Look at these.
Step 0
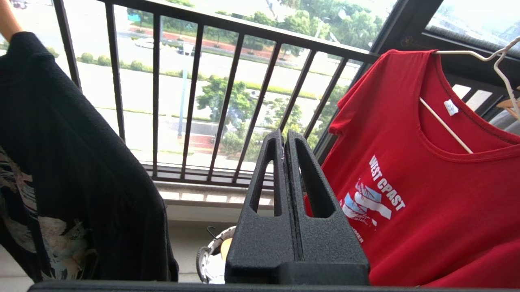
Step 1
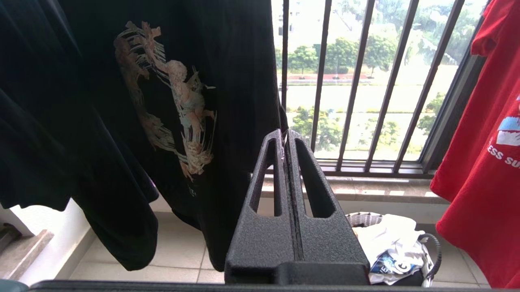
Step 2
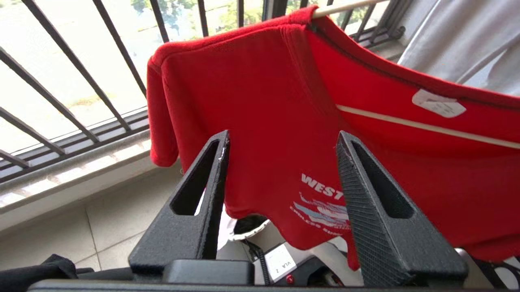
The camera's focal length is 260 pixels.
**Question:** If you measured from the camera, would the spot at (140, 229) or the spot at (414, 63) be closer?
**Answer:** the spot at (414, 63)

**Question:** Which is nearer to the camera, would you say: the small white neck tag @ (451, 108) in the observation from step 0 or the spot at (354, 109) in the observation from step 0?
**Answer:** the small white neck tag @ (451, 108) in the observation from step 0

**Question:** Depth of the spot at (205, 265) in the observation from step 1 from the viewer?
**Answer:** 1.294 m

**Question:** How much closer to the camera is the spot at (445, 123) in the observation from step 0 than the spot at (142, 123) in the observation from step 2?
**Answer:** 0.717 m

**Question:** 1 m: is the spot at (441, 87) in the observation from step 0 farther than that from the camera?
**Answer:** no

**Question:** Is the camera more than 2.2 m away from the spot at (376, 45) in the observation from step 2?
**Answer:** no

